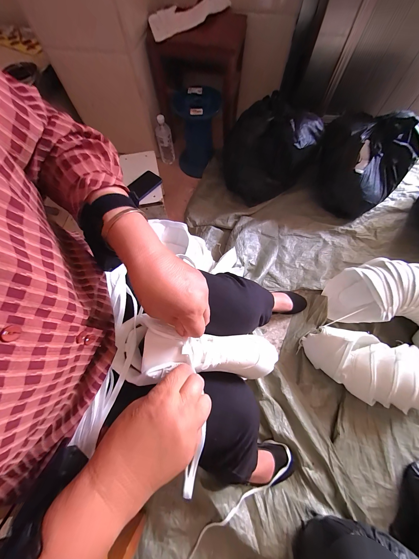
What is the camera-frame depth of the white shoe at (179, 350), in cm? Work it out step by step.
Opposite edges: (116, 340), (273, 369)
Physical size parallel to the image plane ≈ 23.7 cm
Size in pixels = √((273 − 116)² + (369 − 340)²) = 160 px
Focal length ≈ 210 px
Distance = focal length × physical size / size in pixels = 210 × 23.7 / 160 = 31.1 cm
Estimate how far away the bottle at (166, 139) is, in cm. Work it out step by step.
Opposite edges: (159, 114), (168, 164)
Physical size parallel to the image plane ≈ 23.4 cm
Size in pixels = √((168 − 159)² + (164 − 114)²) = 51 px
Distance = focal length × physical size / size in pixels = 210 × 23.4 / 51 = 96.4 cm
